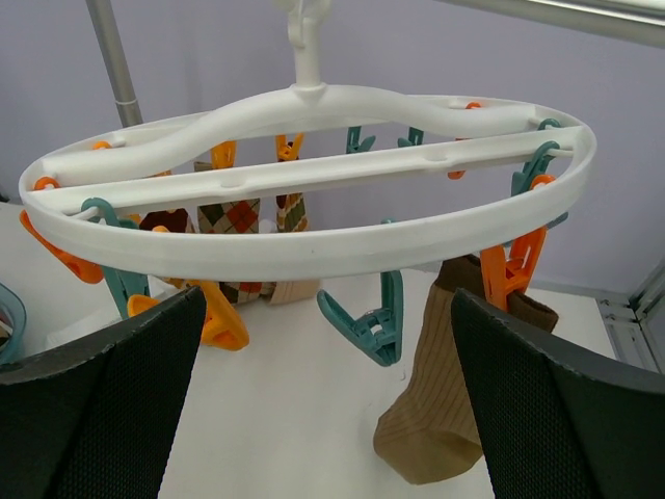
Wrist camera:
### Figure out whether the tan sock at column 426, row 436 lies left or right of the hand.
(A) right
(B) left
A

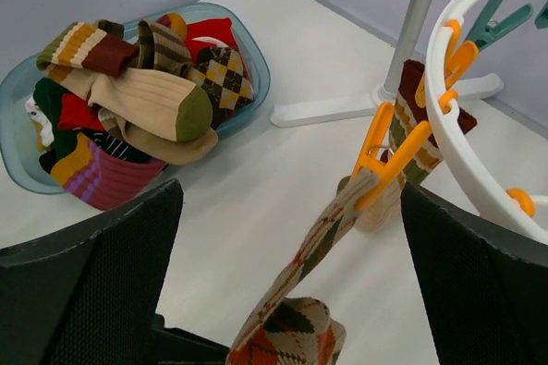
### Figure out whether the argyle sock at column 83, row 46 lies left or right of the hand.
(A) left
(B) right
A

